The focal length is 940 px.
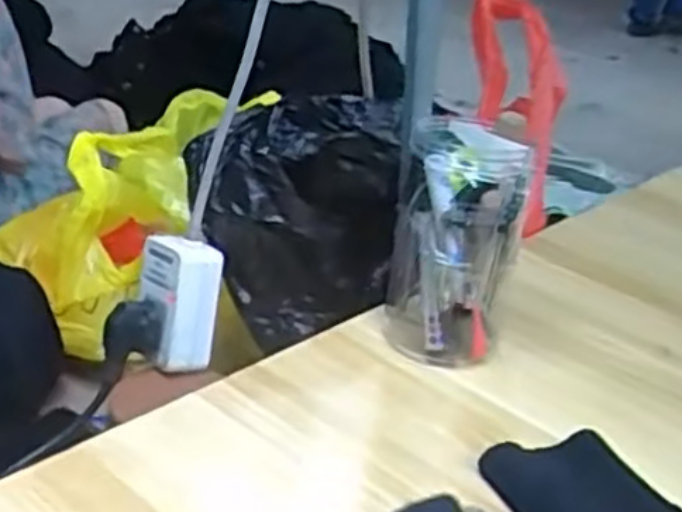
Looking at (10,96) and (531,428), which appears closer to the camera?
(531,428)

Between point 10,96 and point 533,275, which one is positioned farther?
point 10,96

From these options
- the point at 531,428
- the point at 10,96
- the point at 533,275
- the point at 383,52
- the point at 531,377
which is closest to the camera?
the point at 531,428

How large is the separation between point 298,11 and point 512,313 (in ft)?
7.370

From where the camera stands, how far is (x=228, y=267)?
2.222ft

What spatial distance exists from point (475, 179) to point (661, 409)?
7.88 inches

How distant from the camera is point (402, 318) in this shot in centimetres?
69.0

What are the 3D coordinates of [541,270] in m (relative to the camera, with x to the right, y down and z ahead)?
(0.166, 0.012, 0.778)

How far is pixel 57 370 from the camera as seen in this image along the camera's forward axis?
2.774ft

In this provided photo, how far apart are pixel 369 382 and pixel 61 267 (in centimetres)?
34.7

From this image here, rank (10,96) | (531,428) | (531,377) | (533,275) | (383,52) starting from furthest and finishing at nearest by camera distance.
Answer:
1. (383,52)
2. (10,96)
3. (533,275)
4. (531,377)
5. (531,428)

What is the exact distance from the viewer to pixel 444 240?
606mm

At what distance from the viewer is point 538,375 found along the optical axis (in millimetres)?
651

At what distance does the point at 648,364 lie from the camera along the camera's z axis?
671 mm

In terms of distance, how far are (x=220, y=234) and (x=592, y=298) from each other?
297 mm

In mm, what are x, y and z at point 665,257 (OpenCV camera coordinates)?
(291, 1, 839)

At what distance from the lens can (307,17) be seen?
2.788m

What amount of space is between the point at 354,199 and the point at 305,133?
0.069 m

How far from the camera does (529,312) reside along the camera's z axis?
0.725 meters

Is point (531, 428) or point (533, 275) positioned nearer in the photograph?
point (531, 428)

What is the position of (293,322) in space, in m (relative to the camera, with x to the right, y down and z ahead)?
(-0.035, 0.050, 0.712)

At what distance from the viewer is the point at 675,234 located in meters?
0.878

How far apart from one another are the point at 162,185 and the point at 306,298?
0.461 feet
